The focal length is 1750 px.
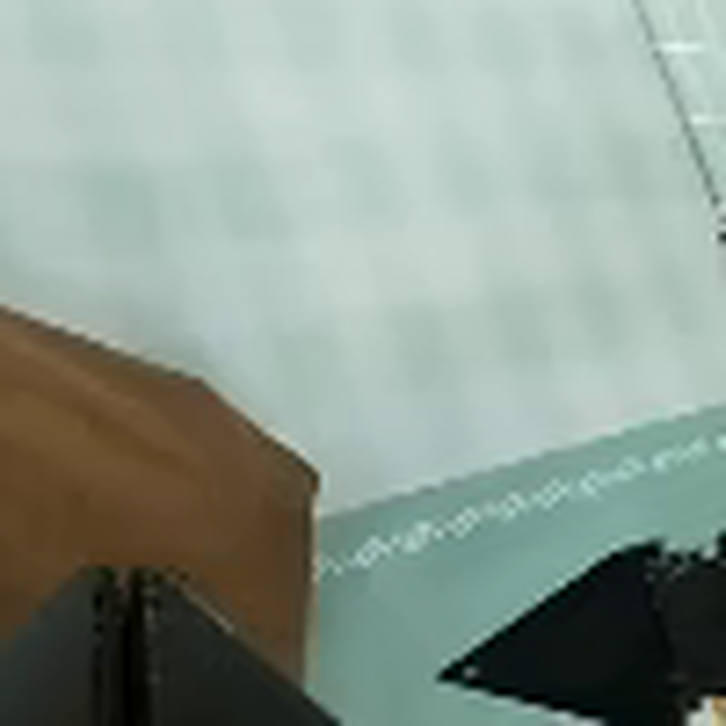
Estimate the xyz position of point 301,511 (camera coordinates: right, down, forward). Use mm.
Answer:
(-24, 57, 671)

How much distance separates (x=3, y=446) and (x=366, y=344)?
230 mm

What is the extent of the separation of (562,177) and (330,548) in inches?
12.22

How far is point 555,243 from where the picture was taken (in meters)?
0.893

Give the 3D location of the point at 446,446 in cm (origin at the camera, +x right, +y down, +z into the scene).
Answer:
(3.6, 3.6, 76.7)

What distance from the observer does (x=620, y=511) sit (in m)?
0.853

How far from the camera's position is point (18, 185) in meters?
0.630

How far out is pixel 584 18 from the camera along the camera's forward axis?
1.004m

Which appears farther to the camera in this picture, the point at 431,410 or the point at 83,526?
the point at 431,410

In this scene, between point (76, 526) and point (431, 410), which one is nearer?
point (76, 526)

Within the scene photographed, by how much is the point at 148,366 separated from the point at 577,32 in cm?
44.8

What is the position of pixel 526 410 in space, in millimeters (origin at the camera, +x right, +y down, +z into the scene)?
(75, 22, 823)

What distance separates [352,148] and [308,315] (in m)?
0.102

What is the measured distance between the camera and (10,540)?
1.802 feet

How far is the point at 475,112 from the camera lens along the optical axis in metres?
0.882

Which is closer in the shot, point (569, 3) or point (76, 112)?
point (76, 112)

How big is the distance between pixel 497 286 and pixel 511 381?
4.9 centimetres

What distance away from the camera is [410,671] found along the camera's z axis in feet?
2.291

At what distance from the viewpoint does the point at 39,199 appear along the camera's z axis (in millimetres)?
636

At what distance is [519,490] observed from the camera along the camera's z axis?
79.6 cm

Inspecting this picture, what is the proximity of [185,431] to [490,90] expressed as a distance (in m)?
0.336
